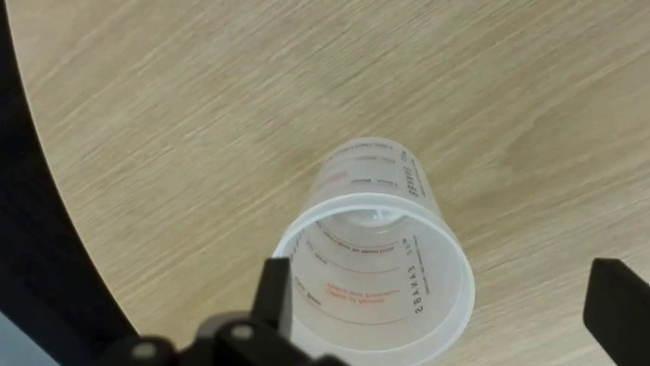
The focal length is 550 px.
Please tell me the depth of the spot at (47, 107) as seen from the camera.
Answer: 12.7 in
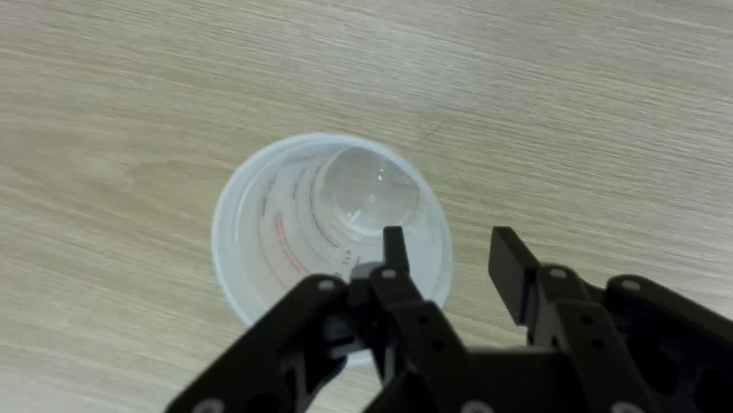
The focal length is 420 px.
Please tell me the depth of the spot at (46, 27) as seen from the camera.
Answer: 10.1 in
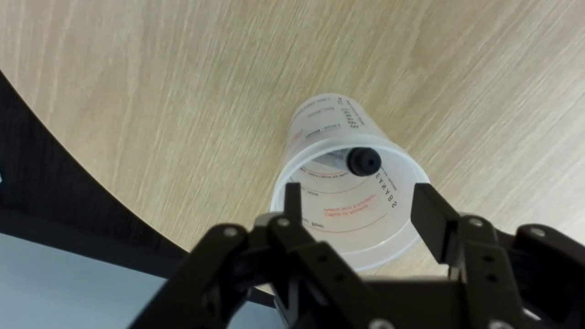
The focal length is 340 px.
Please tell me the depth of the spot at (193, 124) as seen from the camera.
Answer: 10.6 in
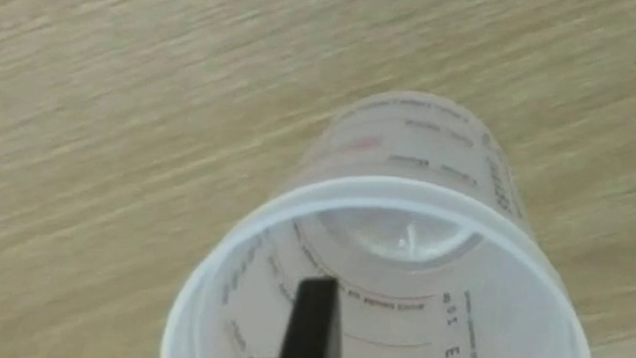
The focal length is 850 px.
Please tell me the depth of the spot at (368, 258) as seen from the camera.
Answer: 10.6 in
